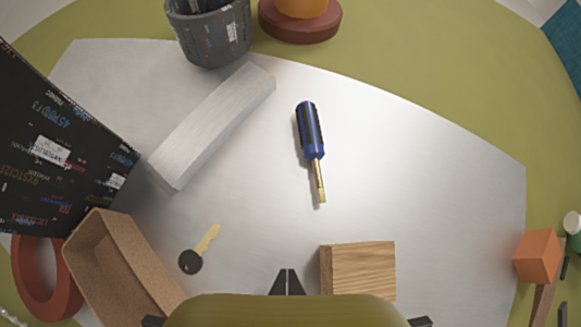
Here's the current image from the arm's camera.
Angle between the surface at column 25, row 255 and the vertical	0°
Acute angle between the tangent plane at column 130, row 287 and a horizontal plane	0°
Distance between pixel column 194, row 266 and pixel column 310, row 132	5.0 in
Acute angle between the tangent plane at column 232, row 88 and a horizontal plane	0°
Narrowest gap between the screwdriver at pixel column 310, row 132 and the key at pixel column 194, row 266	2.8 in
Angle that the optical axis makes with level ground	72°
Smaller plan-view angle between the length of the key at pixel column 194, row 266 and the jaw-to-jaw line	43°
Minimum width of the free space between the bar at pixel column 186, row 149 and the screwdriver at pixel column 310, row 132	1.0 in
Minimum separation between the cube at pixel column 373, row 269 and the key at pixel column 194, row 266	2.8 in
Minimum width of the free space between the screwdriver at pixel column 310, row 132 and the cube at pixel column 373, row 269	1.1 in
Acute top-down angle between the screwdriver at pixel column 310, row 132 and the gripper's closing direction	82°
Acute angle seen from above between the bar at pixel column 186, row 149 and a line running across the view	51°
